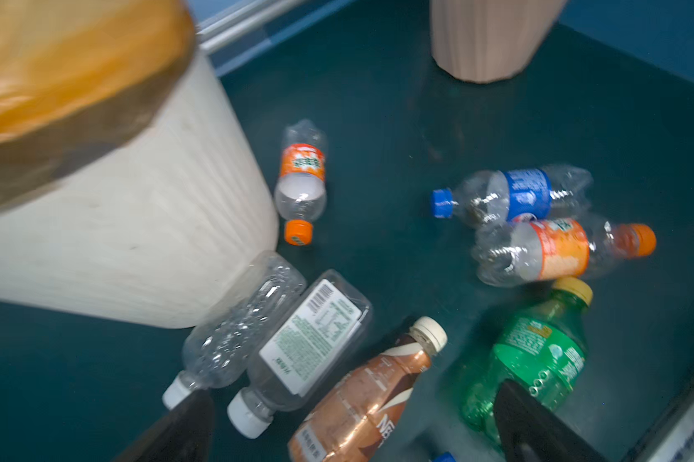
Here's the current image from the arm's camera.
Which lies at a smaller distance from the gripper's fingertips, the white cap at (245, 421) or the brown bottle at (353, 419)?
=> the brown bottle
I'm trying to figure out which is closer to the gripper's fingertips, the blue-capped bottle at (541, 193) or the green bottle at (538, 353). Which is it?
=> the green bottle
